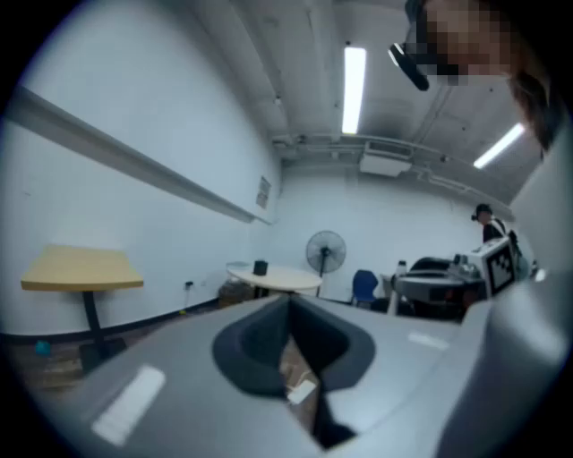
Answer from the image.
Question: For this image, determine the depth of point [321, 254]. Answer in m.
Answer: 2.46 meters

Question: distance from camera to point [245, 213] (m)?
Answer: 2.19 meters

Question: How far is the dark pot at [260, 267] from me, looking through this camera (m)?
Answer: 1.08 meters

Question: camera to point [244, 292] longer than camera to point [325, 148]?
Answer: No

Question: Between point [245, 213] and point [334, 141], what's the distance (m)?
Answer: 2.17 meters

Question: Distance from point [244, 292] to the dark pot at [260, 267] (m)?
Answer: 1.08 meters

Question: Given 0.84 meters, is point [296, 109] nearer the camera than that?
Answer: No

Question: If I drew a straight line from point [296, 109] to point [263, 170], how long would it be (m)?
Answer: 1.21 meters

